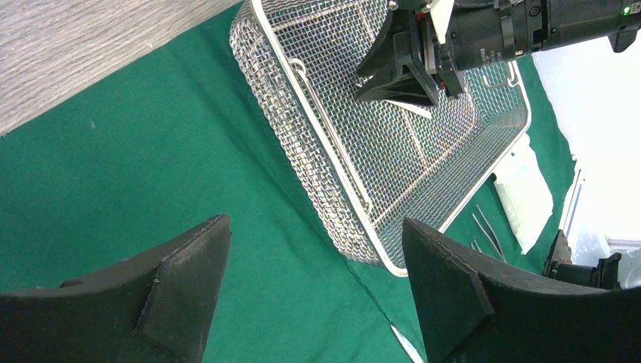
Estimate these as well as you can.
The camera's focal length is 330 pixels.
**I want to know how far the point at <534, 339> is from the camera. Tell me briefly.**
I'd estimate 5.8 cm.

**Which sits further from the lens, the point at <229, 348> or the point at <383, 236>? Tell me briefly.**
The point at <383, 236>, by depth.

**So how far away from us is the point at <45, 246> in this picture? Tell me briefly.**
18.6 cm from the camera.

**Depth of the point at <261, 118> from the viewer? Tell me briefly.**
Around 27.3 cm.

**Estimate the real-world distance between the point at <104, 190> and the point at <45, 246>. Tell me briefly.**
They're about 4.3 cm apart.

